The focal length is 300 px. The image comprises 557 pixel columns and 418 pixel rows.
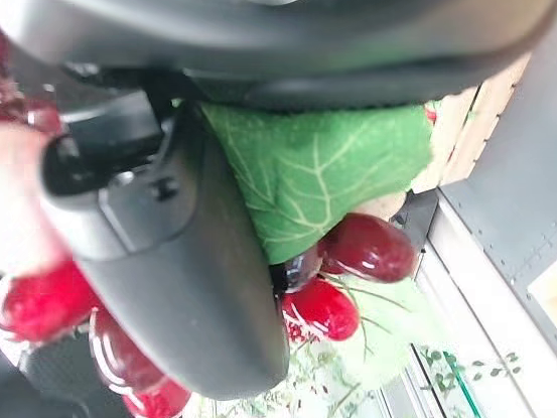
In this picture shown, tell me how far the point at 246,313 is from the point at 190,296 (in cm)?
1.6

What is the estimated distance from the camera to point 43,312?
7.6 centimetres

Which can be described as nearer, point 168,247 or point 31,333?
point 168,247

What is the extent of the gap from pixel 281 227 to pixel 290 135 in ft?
0.073

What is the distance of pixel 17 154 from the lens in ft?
0.213

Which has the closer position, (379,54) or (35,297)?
(379,54)

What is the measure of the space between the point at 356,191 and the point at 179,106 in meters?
0.041

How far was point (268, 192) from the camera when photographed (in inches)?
2.72

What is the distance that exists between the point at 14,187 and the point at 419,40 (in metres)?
0.083

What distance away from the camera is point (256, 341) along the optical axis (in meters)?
0.075

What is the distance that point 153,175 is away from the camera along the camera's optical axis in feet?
0.159

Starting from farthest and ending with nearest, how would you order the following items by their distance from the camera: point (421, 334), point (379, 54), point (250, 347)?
point (421, 334)
point (250, 347)
point (379, 54)

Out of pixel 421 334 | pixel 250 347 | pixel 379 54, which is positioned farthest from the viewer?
pixel 421 334

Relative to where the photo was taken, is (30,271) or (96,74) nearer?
(96,74)

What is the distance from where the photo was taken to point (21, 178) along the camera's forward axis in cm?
6.4

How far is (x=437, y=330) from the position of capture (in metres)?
0.137

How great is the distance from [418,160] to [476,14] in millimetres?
27

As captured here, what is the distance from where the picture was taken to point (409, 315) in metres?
0.129

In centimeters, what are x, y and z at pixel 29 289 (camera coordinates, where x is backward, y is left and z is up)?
(-7.6, 6.4, -2.1)

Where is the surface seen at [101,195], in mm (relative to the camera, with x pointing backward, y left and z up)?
(-47, 28, 2)

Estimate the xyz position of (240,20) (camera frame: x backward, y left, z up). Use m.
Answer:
(-0.044, 0.005, 0.026)

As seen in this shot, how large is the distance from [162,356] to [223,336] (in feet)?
0.047

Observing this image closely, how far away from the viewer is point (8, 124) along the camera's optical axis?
72mm
